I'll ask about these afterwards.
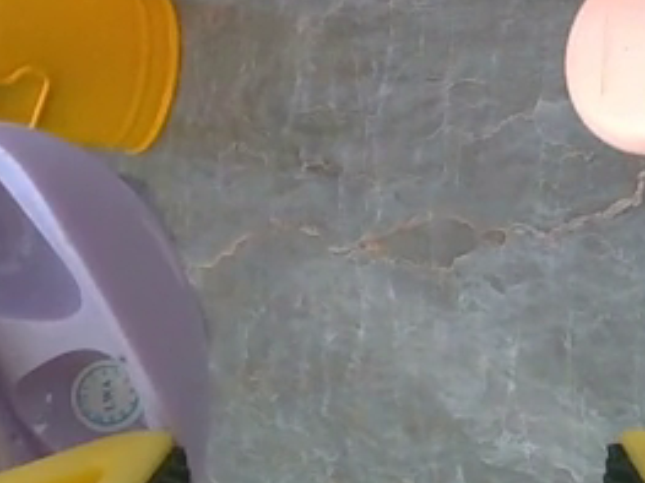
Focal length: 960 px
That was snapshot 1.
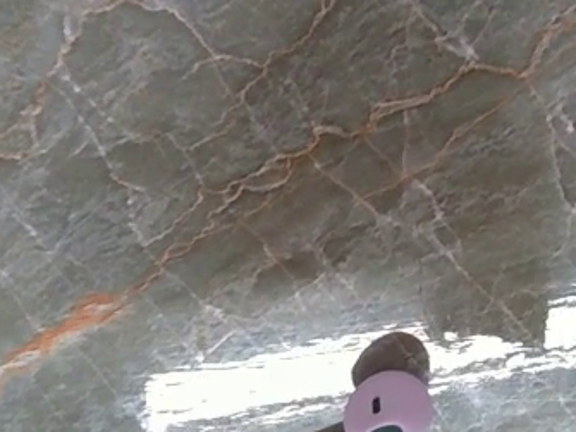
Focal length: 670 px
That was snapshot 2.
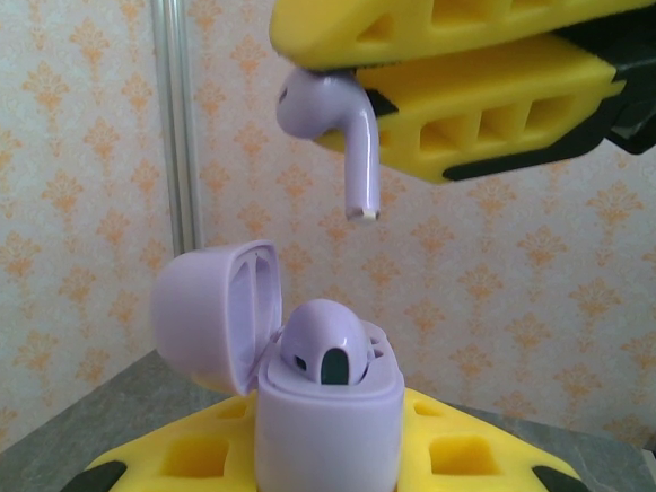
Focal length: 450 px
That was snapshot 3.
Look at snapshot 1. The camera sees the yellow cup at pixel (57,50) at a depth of 46.7 centimeters.
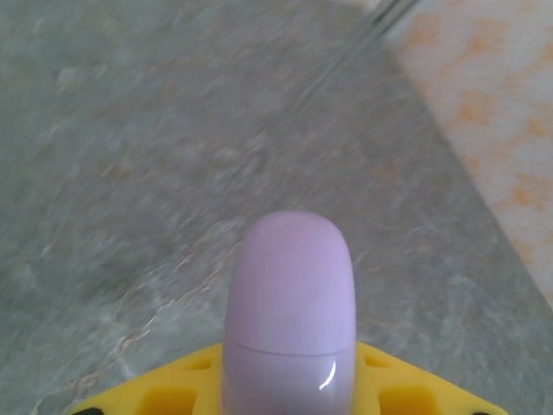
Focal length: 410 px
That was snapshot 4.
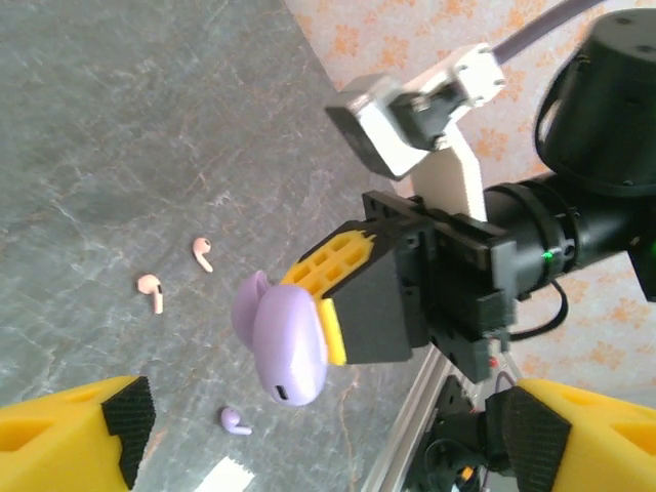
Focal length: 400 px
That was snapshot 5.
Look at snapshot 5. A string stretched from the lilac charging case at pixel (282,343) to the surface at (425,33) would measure 65.0 centimeters.
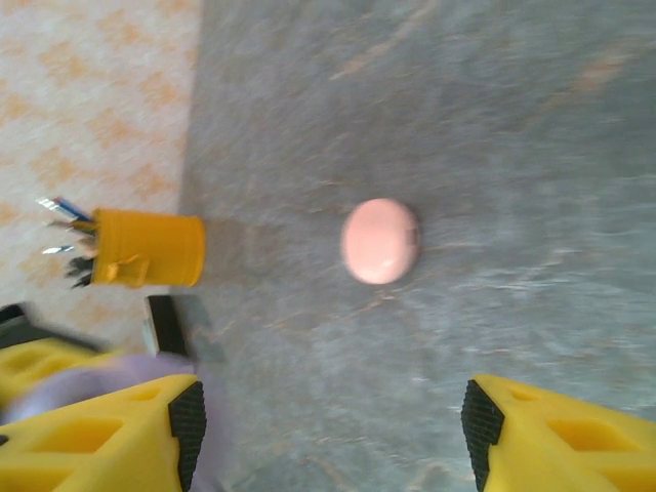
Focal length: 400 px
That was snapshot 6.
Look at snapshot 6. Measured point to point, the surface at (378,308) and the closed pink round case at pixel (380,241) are 4.8 centimeters apart.
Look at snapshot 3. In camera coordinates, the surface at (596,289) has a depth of 57.1 centimeters.
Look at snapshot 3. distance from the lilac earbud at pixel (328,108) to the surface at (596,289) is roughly 60.7 centimeters
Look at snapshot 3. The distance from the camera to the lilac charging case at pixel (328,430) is 5.2 centimeters.
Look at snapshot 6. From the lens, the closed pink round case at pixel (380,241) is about 22.1 centimeters away.
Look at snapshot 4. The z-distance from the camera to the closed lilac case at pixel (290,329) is 5.5 centimeters.
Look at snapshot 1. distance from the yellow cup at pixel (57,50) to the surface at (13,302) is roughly 39.5 centimeters
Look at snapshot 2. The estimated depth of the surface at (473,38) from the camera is 10.2 centimeters.
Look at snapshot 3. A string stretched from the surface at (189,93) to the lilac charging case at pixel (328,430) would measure 72.2 centimeters.
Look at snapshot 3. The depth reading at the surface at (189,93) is 69.0 centimeters.
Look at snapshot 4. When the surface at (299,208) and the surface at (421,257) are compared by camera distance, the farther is the surface at (421,257).
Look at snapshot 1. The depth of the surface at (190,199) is 48.1 centimeters.
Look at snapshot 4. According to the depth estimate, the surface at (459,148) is 60.8 centimeters from the camera.
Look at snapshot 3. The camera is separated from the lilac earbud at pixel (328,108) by 7.7 centimeters.
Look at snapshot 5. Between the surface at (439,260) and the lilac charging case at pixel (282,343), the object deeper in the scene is the surface at (439,260).
